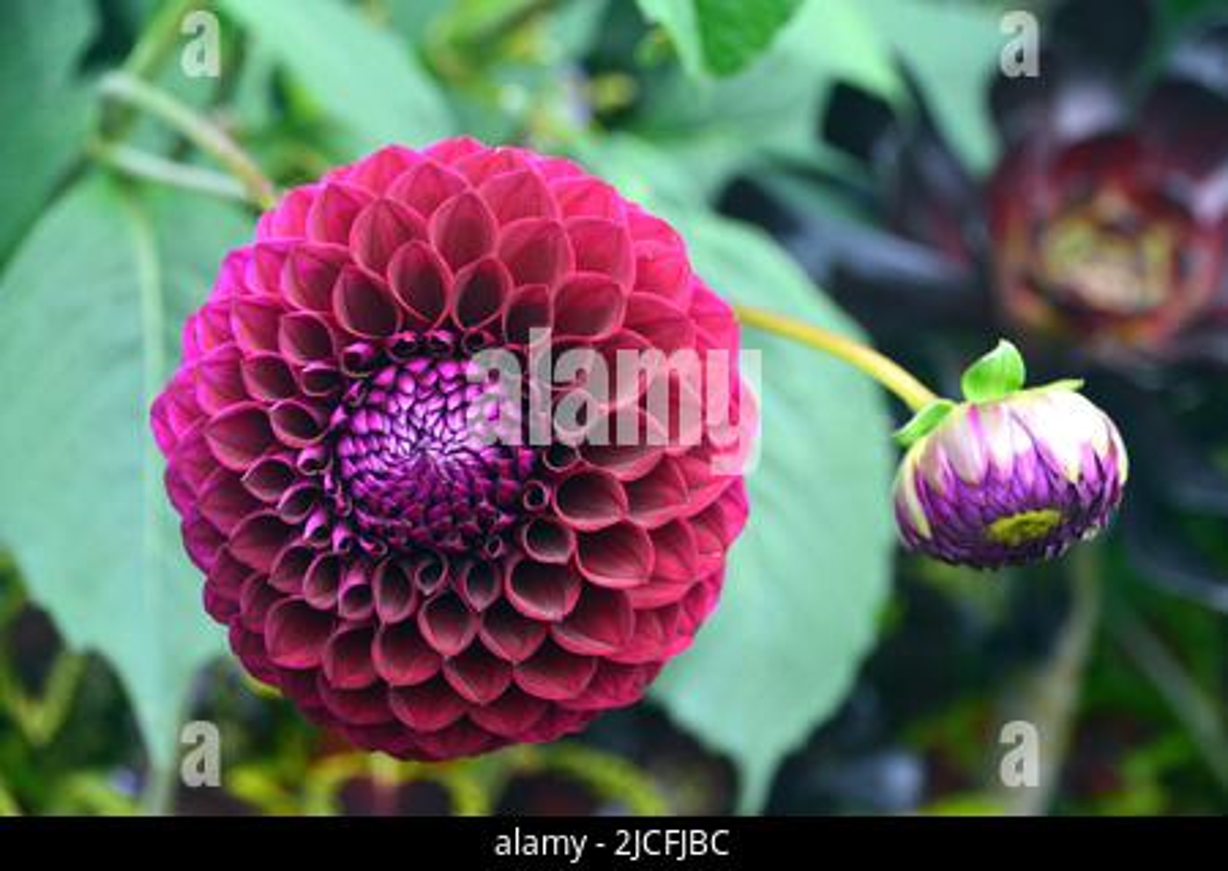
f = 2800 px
(1) the flower center seen at x=427, y=457 further than 0.6 m from cam
Solution: No.
(2) Can you tell me whether pixel x=257, y=621 or the large green leaf seen at x=792, y=506 is closer to the camera?
Solution: Pixel x=257, y=621.
(3) Please compute the straight-line distance between pixel x=593, y=42 and the large green leaf seen at x=792, y=506.
Solution: Approximately 0.166 m.
(4) I need to know: is pixel x=312, y=222 over 0.29 m from the camera?
Solution: Yes.
(5) Along the viewing direction, how far away is the layered petal rosette seen at x=443, y=451?
Solution: Approximately 0.423 m.
